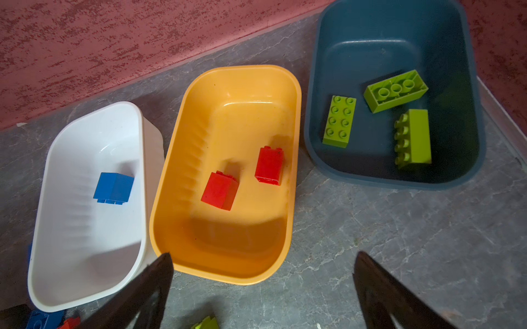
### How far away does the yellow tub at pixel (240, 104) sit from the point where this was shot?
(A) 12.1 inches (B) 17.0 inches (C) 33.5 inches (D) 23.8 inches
A

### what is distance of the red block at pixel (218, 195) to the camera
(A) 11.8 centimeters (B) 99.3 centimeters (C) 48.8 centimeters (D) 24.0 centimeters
D

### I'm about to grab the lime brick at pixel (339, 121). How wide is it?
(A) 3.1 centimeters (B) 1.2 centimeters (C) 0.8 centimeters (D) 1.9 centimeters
A

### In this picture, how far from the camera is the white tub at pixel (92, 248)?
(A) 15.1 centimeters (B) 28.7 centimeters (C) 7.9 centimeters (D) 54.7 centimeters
B

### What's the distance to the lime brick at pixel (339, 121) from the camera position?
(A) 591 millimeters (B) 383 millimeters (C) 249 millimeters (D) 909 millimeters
C

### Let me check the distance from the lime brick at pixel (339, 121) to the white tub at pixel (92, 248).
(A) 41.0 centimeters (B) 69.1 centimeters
A

